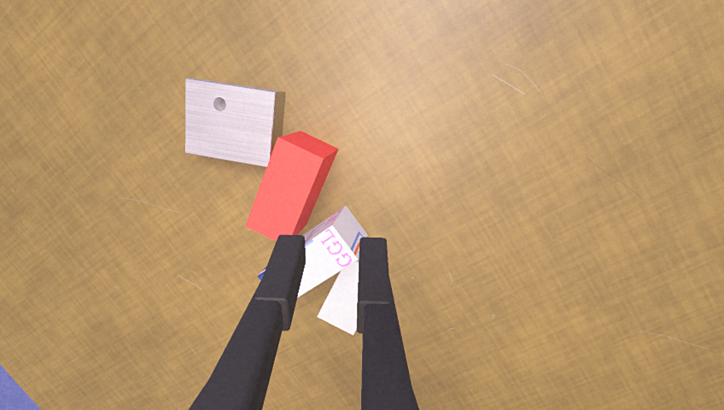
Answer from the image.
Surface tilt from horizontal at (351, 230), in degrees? 90°
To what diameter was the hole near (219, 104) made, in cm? 0.9 cm
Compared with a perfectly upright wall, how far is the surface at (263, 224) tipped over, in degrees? 90°
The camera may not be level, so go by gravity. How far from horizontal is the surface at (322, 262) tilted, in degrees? 0°
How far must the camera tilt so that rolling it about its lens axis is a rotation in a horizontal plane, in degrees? 18°
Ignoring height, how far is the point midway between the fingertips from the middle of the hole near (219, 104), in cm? 11.0 cm
